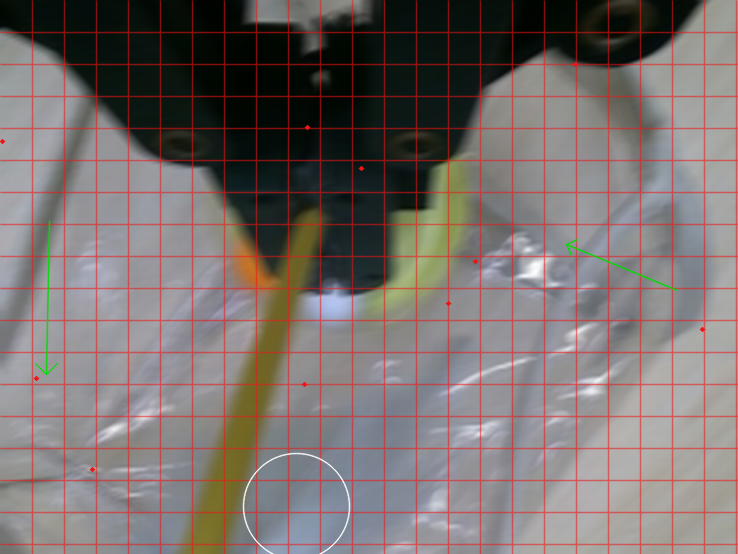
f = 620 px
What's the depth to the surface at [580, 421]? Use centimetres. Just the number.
31.8
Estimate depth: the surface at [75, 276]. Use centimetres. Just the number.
31.4
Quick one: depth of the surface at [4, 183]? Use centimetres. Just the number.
31.0
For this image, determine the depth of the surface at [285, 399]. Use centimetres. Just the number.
32.1
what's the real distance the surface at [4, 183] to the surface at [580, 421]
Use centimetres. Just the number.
31.6
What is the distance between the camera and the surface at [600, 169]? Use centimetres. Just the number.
30.9
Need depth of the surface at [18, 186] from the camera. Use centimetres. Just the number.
31.0
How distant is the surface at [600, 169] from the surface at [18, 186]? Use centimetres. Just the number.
29.2
